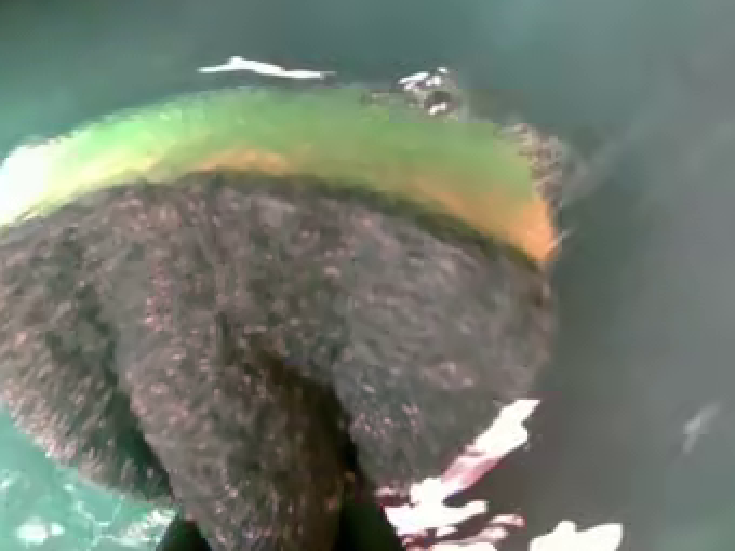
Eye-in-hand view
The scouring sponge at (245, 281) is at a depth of 7 cm.
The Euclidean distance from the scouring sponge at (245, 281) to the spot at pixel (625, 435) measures 6 cm.
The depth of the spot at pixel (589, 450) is 10 cm.
